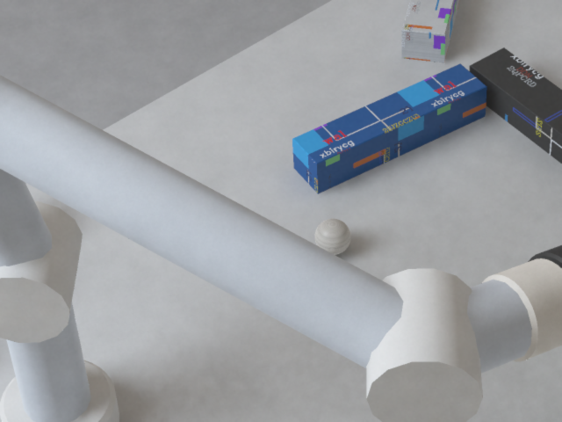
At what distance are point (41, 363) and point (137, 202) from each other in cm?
26.1

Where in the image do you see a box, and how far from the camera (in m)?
[388, 127], 1.553 m

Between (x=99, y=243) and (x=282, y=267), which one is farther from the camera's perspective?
(x=99, y=243)

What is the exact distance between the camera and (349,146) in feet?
5.042

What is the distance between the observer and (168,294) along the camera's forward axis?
4.809 ft

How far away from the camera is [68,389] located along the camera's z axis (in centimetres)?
129.7

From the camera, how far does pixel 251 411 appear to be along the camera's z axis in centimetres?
136.6

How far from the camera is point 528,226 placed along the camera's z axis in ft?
4.942

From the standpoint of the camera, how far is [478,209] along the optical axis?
1.525 metres

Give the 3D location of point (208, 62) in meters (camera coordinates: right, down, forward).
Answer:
(-0.125, -0.254, 2.789)

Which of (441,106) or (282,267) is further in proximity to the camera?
(441,106)

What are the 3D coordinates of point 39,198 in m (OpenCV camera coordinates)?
(-0.232, -0.012, 1.565)

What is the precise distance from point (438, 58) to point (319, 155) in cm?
22.1

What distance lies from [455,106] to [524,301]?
0.535 metres

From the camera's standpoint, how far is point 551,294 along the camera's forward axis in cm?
108.1

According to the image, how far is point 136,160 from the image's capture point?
3.504ft

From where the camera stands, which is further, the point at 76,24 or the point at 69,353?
the point at 76,24

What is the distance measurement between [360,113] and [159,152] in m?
0.203
